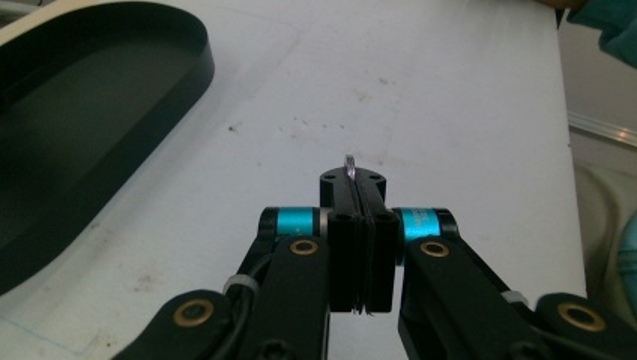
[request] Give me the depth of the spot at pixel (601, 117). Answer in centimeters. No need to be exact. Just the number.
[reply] 124
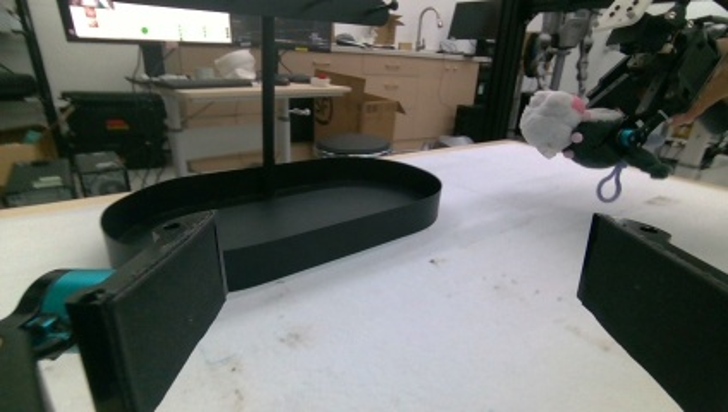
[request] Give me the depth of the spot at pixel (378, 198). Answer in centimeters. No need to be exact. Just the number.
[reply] 40
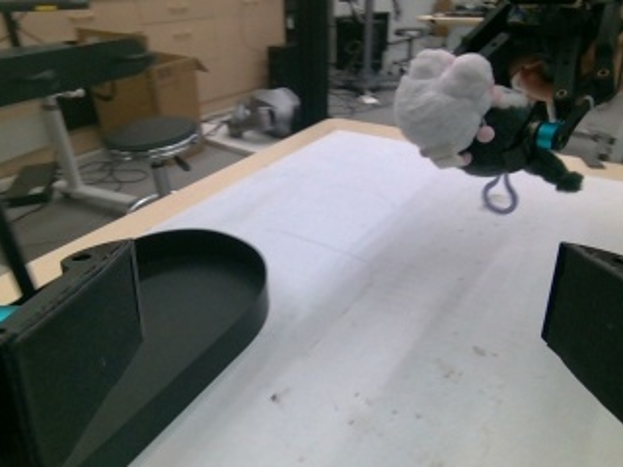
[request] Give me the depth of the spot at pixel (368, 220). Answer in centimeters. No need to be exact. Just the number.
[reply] 46
